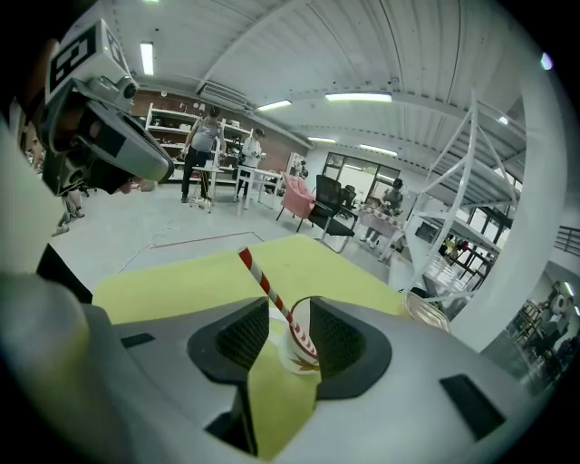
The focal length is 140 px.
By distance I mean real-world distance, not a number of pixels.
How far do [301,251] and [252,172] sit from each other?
269.7 cm

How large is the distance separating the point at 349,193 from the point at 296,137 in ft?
11.551

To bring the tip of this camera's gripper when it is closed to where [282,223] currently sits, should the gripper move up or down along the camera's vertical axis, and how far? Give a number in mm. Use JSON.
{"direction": "up", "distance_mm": 213}

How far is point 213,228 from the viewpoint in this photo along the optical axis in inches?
69.01

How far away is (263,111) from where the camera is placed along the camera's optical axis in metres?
4.114

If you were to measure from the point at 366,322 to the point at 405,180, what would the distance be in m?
6.349

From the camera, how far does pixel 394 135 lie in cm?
285.0

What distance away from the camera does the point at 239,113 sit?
3.710 m

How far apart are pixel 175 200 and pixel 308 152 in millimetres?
5779

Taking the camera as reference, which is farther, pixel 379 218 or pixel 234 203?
pixel 234 203

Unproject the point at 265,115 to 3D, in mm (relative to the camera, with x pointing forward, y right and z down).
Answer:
(4305, -929, -4492)

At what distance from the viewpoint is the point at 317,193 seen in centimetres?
172.2

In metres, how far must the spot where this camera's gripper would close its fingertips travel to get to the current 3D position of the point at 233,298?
0.167

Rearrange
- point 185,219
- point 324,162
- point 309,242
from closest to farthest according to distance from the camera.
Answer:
point 309,242
point 185,219
point 324,162

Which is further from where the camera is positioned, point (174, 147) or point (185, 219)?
point (174, 147)

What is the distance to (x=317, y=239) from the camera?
2.326 metres

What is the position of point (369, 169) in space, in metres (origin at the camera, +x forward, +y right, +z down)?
(4.756, 3.220, -2.522)

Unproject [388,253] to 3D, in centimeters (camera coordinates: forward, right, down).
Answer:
(253.1, 211.9, 46.3)

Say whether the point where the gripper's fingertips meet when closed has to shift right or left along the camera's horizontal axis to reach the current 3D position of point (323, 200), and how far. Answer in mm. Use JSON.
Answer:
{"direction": "right", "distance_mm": 463}

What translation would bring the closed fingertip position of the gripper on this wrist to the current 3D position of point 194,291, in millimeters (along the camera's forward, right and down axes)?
(102, -165, 56)

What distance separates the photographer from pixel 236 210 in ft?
8.502

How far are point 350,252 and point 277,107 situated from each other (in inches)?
194.51

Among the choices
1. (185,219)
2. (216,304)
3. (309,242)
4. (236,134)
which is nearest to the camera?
(216,304)

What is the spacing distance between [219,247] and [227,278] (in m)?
1.348

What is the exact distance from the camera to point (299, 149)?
6.089 m

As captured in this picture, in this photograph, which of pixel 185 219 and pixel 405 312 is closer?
pixel 405 312

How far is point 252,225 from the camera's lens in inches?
86.40
